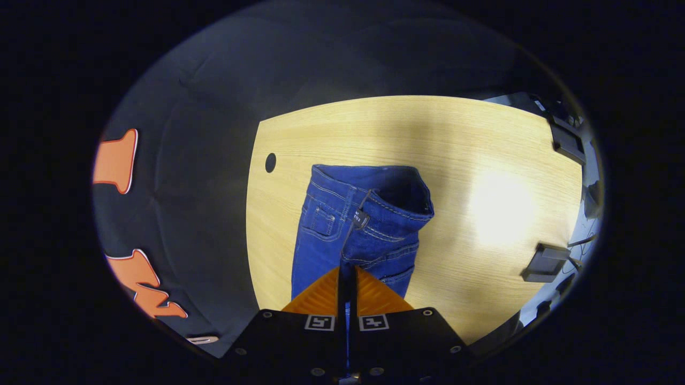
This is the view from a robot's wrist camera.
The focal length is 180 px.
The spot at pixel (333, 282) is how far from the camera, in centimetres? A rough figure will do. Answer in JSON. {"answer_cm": 11}
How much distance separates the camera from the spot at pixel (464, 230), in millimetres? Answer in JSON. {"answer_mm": 159}
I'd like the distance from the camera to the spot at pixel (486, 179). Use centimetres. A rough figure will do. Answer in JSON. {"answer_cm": 14}
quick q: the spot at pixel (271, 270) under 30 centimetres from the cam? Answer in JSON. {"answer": false}
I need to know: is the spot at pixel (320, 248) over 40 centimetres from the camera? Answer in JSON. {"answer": false}
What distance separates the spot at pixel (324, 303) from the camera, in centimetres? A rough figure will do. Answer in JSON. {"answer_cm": 9}
